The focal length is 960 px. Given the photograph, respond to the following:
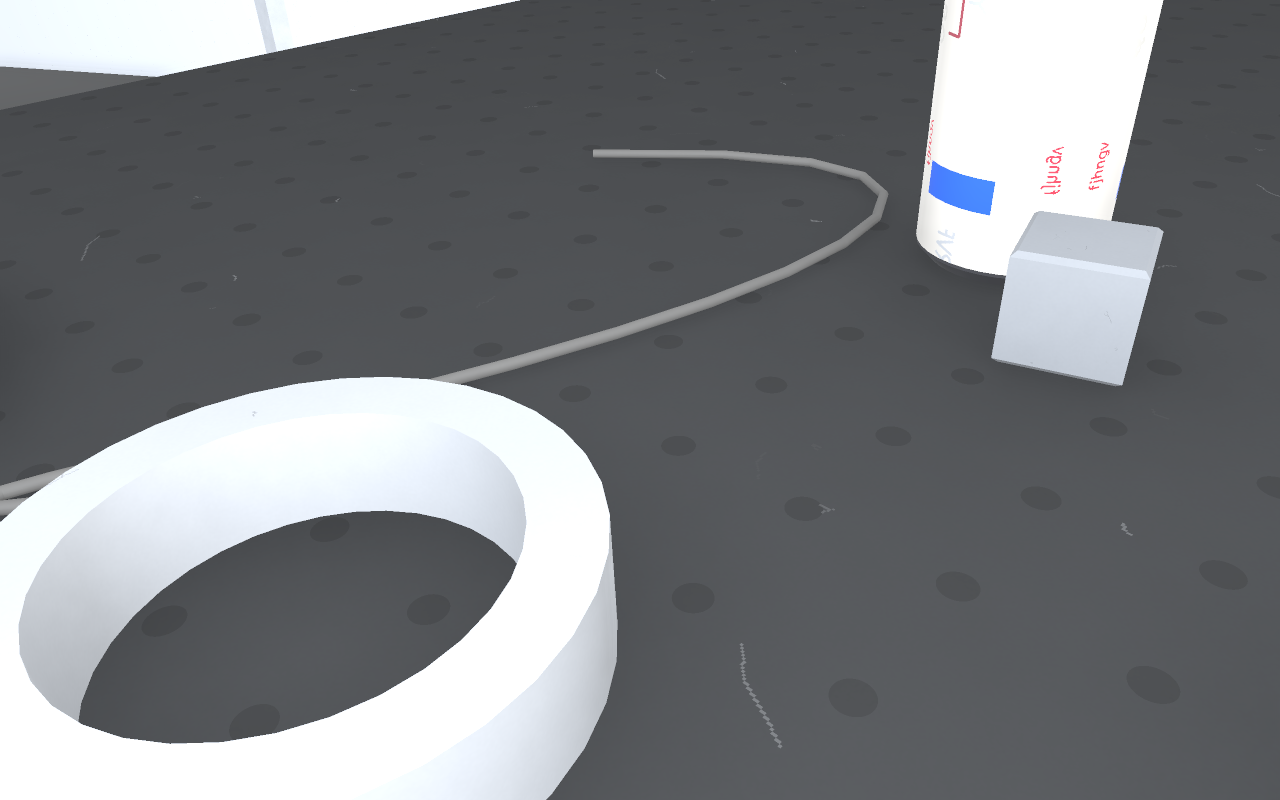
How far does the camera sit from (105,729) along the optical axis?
15.3 cm

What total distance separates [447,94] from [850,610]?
0.382 metres

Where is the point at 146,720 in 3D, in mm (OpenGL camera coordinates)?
(-79, -51, -154)

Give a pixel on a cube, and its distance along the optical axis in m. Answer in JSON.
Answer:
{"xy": [1075, 296], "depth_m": 0.220}

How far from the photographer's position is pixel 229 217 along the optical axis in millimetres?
343

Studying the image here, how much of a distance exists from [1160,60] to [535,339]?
15.40 inches

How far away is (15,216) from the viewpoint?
35.3 centimetres

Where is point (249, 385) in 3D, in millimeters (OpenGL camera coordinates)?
(-99, 4, -243)

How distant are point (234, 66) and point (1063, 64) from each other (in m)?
0.466

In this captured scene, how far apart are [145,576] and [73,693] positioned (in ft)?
0.084

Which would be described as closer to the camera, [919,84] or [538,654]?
[538,654]

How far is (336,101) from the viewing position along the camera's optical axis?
0.472 metres

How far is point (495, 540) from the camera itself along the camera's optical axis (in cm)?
18.7

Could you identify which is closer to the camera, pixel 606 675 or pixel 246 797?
pixel 246 797

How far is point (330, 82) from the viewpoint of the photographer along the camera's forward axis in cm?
50.4

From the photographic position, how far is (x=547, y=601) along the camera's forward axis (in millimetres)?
140

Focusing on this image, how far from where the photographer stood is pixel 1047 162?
9.82 inches

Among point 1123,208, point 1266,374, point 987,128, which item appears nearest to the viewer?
point 1266,374
